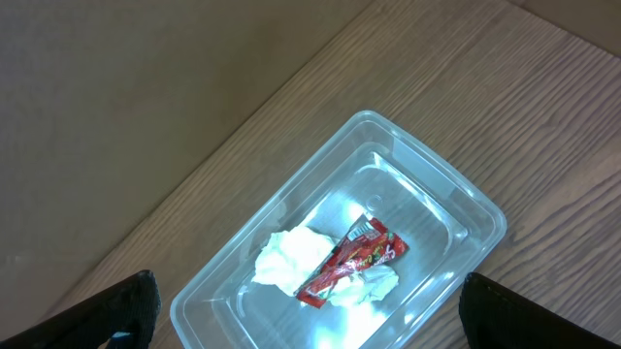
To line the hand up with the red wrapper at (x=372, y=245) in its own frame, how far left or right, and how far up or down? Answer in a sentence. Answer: Aligning the claw with the red wrapper at (x=372, y=245) in the gripper's own frame takes 7.2 cm right and 15.6 cm down.
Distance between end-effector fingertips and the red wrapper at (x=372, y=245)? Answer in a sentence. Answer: From the fingertips, the distance to the red wrapper comes to 28.3 cm.
